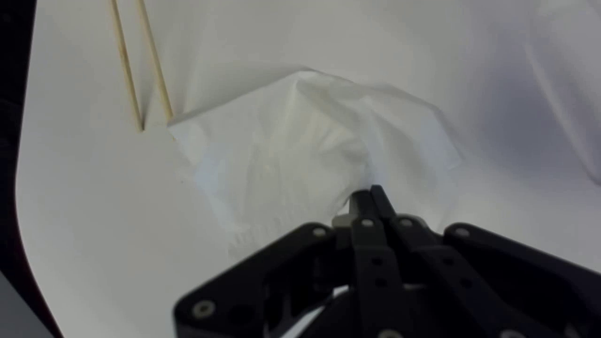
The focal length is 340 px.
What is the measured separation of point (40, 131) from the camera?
1.185 ft

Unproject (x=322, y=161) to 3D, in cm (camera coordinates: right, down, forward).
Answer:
(1.2, -0.6, 21.5)

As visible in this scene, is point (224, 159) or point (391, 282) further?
point (224, 159)

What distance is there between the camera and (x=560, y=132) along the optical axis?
0.170 meters

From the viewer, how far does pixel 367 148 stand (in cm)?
20.2

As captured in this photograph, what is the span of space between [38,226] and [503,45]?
489 mm

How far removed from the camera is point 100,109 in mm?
313

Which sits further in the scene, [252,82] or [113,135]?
[113,135]

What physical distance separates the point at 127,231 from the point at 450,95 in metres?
0.304

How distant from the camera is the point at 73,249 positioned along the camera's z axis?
1.247ft

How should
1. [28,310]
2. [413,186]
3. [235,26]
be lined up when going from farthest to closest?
[28,310], [235,26], [413,186]

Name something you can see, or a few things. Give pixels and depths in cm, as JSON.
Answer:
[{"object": "paper towel", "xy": [281, 165], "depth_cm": 23.4}]

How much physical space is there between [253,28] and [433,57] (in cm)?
11.8

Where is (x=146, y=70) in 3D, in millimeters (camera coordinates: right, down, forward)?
(-127, -81, 279)

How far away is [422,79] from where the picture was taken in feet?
0.630

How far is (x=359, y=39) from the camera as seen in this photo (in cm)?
20.2

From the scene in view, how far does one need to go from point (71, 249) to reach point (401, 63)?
0.393 m

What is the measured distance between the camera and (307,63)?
21.9cm
